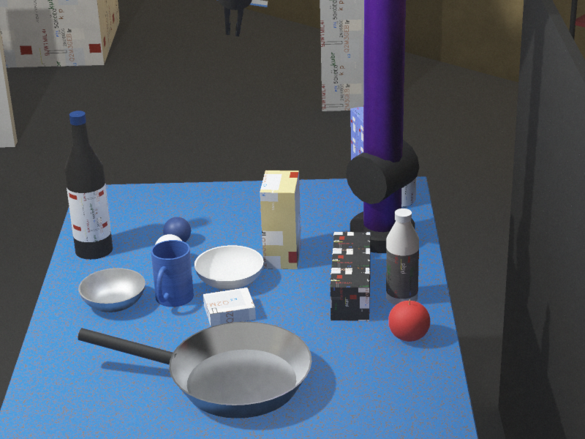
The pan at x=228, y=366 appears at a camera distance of 2.2 m.
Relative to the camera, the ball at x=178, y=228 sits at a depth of 2.5 m.
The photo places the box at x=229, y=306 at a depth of 2.3 m.
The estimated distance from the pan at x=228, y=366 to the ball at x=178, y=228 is 0.4 m.
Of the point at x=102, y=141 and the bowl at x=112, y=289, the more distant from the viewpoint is the point at x=102, y=141.
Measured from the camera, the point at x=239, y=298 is 2.3 m away.
